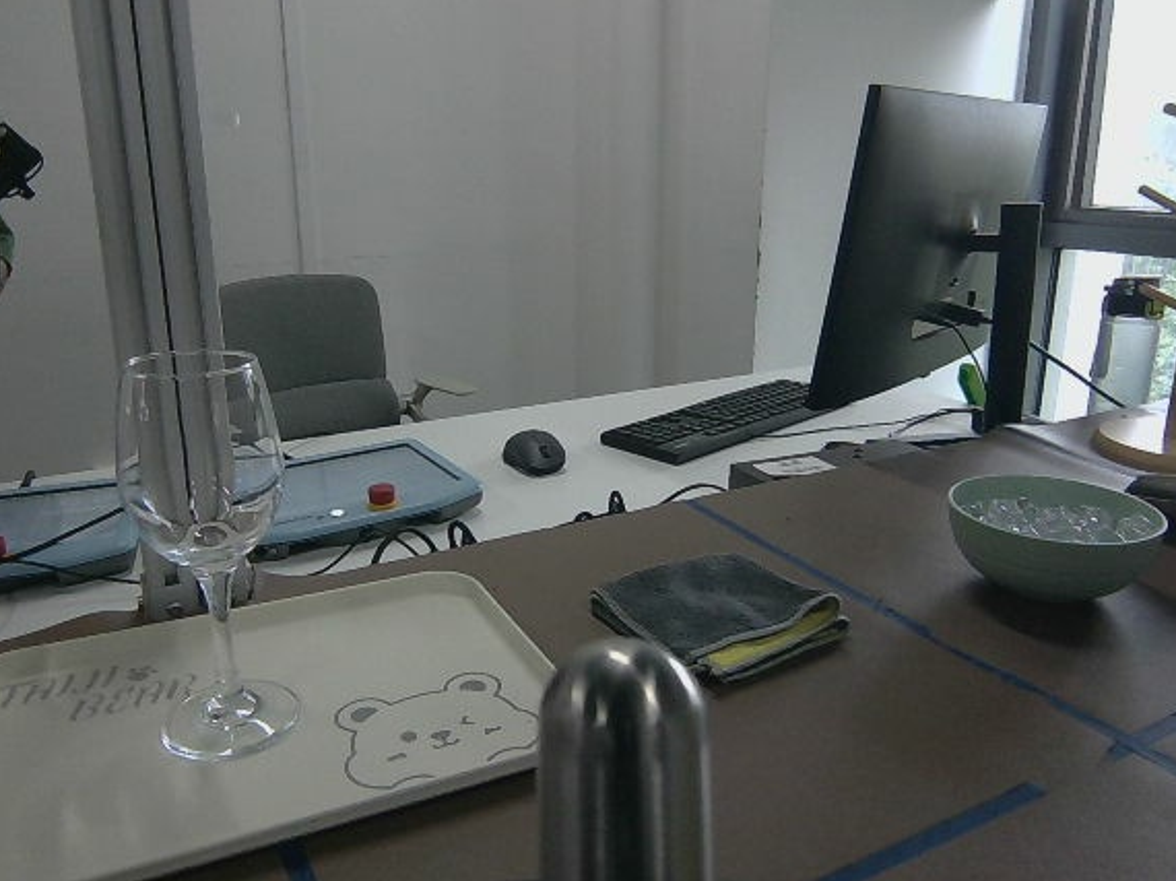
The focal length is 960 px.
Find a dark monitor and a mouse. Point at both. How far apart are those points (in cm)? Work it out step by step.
Dark monitor: pixel (941, 157), depth ≈ 101.9 cm
Mouse: pixel (535, 452), depth ≈ 123.7 cm
Gap in the image plane ≈ 54.1 cm
Depth gap = 123.7 − 101.9 = 21.8 cm
Straight-line distance = √(gap in the image plane² + depth gap²) = √(54.1² + 21.8²) = 58.3 cm
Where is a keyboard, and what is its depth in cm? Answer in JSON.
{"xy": [700, 430], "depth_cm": 135.3}
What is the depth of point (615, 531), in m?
0.766
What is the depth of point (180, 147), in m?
0.565
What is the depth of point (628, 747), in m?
0.112
